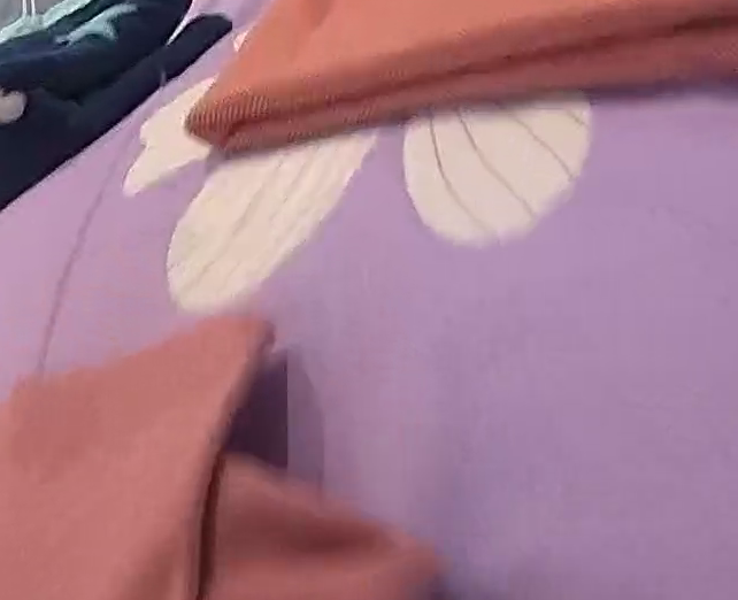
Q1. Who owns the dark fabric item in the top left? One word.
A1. Unknown

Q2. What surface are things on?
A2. They are on a purple fabric surface with a cream petal-like pattern.

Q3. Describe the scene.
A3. A folded orange cloth lies along the top of a purple fabric surface printed with cream petal-like shapes. A blurry, reddish-pink piece of cloth is at the lower left. Dark navy fabric with light teal markings is in the top left corner.

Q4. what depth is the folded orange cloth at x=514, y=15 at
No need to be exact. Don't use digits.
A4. nineteen centimetres

